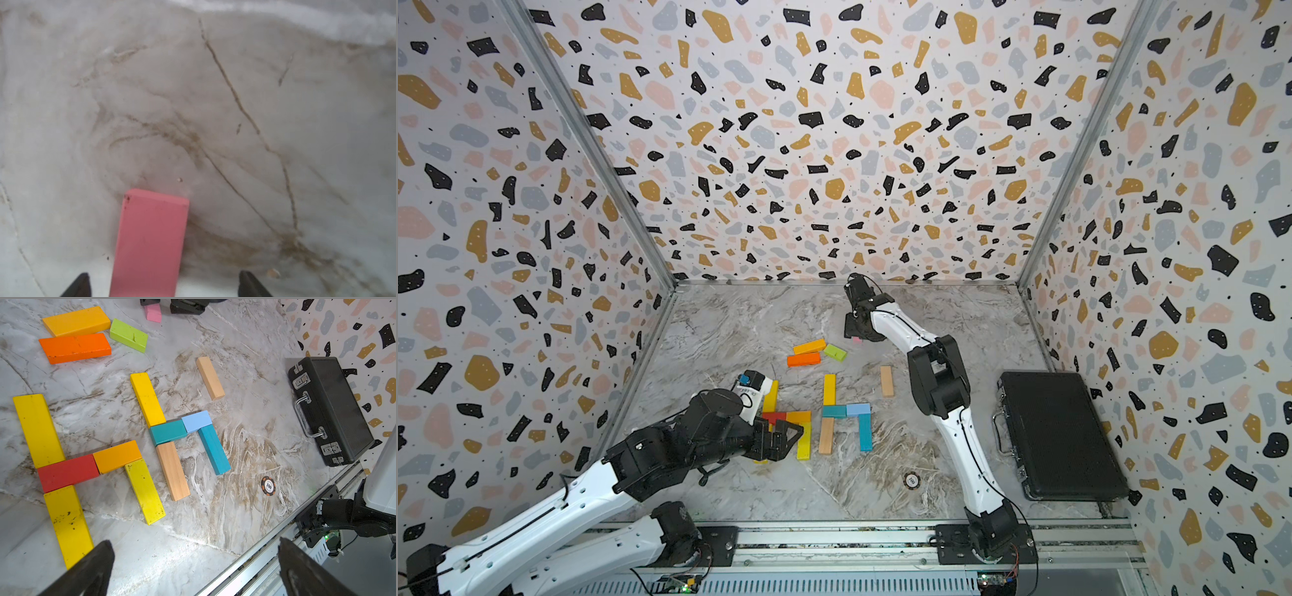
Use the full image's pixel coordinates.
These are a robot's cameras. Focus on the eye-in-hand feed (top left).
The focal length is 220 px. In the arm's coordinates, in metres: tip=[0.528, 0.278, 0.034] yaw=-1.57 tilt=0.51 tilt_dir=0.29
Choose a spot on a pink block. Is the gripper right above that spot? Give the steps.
Pink block: at (145, 269)
Spot straight below the gripper: (167, 284)
Gap right in the picture ≈ -0.009 m
Gap up in the picture ≈ 0.007 m
Picture right, in the arm's axes = (cos(yaw), sin(yaw)) = (cos(-1.57), sin(-1.57)) = (0.001, -1.000)
Picture up, in the arm's axes = (-sin(yaw), cos(yaw)) = (1.000, 0.001)
Move = gap right × picture right + gap up × picture up = -0.009 × (0.001, -1.000) + 0.007 × (1.000, 0.001) = (0.007, 0.009) m
New position = tip + move = (0.528, 0.278) + (0.007, 0.009) = (0.535, 0.287) m
Distance to move = √(0.007² + 0.009²) = 0.011 m
Lined up (within 0.02 m)? 0.011 < 0.02, so yes
